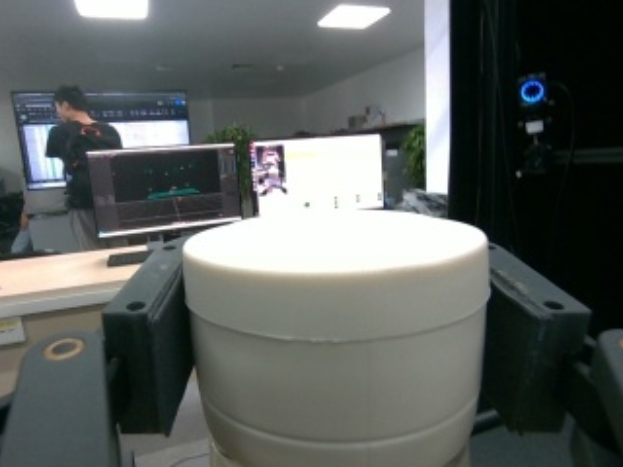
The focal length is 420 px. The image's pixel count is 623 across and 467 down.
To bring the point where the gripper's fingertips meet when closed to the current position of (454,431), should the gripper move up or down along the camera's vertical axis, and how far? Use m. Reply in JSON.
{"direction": "down", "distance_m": 0.028}

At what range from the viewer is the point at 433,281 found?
6.7cm

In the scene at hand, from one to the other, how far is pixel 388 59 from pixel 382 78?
0.253 m

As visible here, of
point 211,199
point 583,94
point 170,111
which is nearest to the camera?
point 583,94

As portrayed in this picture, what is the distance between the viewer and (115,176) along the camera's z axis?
153.5cm

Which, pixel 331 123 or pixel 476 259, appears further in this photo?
pixel 331 123

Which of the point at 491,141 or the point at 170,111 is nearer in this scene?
the point at 491,141

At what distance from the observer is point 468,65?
1.157 metres

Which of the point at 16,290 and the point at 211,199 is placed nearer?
the point at 16,290

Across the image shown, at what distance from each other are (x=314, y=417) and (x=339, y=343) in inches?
0.54

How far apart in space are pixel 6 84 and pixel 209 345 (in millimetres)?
5976

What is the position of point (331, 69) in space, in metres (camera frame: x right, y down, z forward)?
(0.263, -2.181, 5.614)

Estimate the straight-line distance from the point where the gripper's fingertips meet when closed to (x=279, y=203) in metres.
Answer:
1.645

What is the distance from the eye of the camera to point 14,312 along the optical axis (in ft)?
3.745

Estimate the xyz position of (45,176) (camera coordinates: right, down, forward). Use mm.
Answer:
(-2491, -538, 3807)

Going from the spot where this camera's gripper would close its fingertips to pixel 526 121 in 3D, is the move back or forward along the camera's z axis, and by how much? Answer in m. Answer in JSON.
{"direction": "forward", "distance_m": 1.003}

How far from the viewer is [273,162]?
5.620ft

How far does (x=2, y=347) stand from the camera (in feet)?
3.777

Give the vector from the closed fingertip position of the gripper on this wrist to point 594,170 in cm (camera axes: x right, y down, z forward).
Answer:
(67.9, -16.0, 93.9)

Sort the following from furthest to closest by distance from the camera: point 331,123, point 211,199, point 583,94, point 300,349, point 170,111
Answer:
point 331,123 > point 170,111 > point 211,199 > point 583,94 > point 300,349

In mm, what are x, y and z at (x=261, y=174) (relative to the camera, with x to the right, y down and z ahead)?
(-203, -240, 1704)

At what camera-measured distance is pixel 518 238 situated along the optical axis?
3.974ft

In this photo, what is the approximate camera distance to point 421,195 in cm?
186.0

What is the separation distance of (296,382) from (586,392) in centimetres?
4.7

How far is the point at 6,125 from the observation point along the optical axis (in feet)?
15.791

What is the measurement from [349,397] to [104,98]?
5.461 metres

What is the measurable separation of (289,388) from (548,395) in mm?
48
